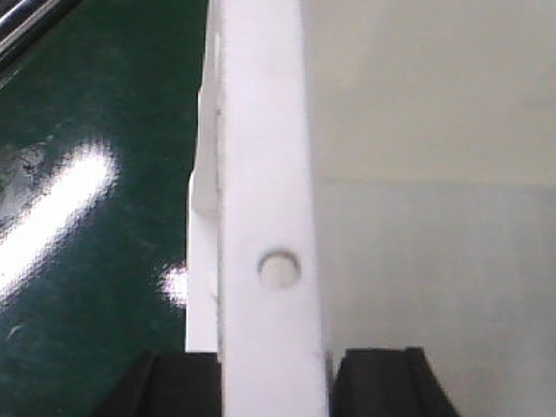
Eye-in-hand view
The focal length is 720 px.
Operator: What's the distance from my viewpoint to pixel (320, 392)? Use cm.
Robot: Approx. 9.6cm
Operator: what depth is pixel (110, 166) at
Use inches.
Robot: Approx. 17.5in
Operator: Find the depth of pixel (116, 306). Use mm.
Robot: Approx. 401mm
